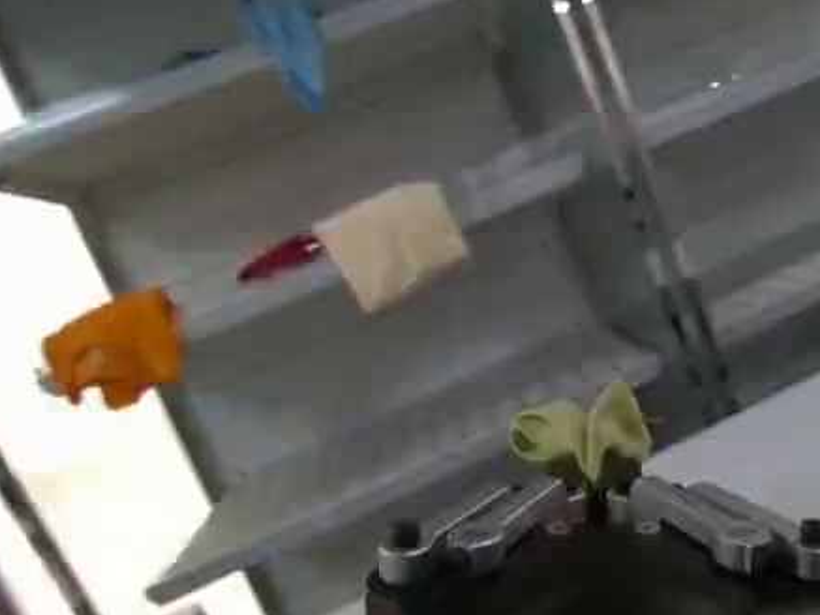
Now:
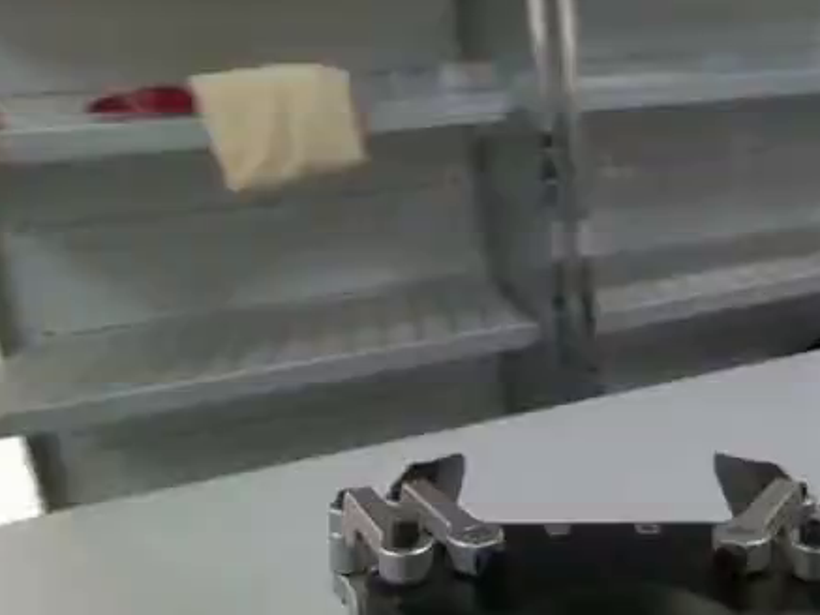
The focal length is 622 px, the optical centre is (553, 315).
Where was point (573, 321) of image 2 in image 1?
[693, 340]
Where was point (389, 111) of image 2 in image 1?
[478, 203]
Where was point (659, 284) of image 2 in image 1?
[766, 283]
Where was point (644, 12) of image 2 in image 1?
[675, 35]
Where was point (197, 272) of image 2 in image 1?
[348, 388]
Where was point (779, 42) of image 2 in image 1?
[815, 17]
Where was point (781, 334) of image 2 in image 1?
out of view
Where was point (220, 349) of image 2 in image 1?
[387, 450]
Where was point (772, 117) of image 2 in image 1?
out of view
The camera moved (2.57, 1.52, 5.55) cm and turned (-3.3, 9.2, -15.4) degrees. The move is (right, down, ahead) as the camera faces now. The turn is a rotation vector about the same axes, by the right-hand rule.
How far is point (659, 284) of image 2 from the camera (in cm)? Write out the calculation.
Same point in image 1: (766, 283)
Lens distortion: small
Without the rotation = (766, 283) rotated by (3.3, -9.2, 15.4) degrees = (666, 292)
Shift in y = 292 - 284 = 8 px, too small to triangulate
Depth by eye ~ 118.6 cm
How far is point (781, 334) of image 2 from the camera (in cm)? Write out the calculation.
Same point in image 1: out of view, so can't triangulate
Depth by eye ~ 157.1 cm
